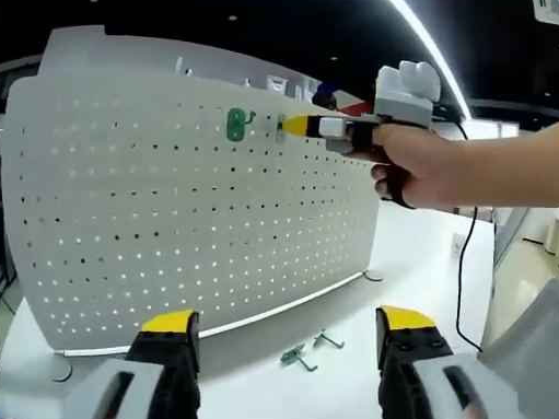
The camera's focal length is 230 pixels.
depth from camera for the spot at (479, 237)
About 88.4cm from the camera.
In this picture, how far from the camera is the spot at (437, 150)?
The camera is 16.9cm from the spot at (437, 150).
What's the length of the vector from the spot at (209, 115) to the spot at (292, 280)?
Estimated: 31.1cm.
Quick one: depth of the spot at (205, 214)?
The camera is 28.8cm from the spot at (205, 214).
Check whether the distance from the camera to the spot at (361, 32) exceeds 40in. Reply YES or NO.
YES.
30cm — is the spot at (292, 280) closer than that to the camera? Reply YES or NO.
NO.
